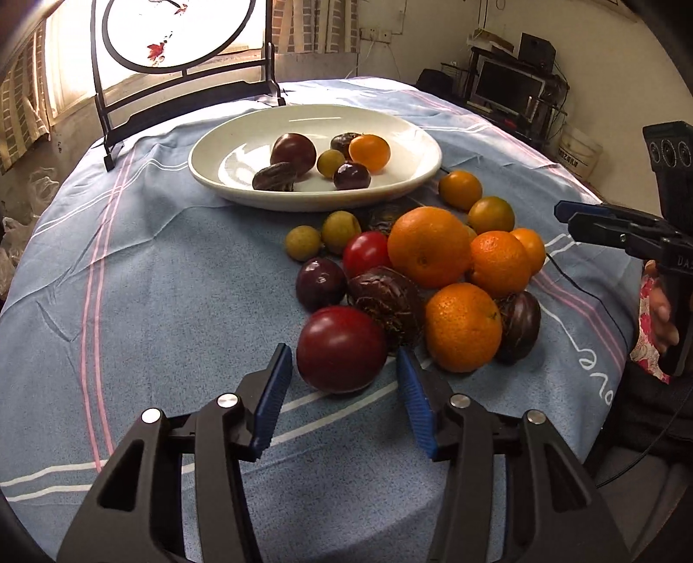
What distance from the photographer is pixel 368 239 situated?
14.1 centimetres

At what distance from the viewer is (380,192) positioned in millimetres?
171

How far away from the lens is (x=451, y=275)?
0.400 feet

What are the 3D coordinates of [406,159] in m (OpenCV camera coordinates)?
(0.067, -0.134, 0.258)

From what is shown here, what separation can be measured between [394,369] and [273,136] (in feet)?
0.995

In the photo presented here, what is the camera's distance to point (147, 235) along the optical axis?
180mm

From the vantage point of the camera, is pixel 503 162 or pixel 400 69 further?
pixel 400 69

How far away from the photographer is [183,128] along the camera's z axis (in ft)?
1.170

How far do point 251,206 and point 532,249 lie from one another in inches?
8.37

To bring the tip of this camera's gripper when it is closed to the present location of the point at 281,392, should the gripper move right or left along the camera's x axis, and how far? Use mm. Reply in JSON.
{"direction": "left", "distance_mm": 24}

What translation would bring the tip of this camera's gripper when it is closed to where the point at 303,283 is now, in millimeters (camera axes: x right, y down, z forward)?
(-20, -36, 6)

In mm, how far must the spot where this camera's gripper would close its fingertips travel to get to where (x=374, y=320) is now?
29

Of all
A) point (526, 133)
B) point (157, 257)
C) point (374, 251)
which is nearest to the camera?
point (374, 251)

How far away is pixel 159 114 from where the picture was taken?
1.092 ft

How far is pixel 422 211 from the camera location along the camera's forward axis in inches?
4.87

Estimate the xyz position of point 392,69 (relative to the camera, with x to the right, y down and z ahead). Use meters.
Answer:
(0.268, -1.184, 1.096)

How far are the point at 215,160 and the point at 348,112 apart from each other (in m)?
0.195

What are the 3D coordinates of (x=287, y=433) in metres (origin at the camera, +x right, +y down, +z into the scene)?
(-0.025, 0.067, 0.105)

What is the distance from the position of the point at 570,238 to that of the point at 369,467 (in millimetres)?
301

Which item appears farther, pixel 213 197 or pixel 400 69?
pixel 400 69

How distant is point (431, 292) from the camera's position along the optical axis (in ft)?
0.425

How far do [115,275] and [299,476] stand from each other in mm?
192

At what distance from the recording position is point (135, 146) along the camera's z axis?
0.317 meters

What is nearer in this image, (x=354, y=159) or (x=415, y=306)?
(x=415, y=306)

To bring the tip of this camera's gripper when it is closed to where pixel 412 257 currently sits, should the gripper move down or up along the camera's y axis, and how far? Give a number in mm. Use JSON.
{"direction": "up", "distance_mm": 48}

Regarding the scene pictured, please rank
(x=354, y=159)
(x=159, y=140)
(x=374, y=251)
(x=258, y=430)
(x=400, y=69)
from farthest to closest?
(x=400, y=69) → (x=159, y=140) → (x=354, y=159) → (x=374, y=251) → (x=258, y=430)

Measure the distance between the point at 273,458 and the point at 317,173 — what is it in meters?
0.228
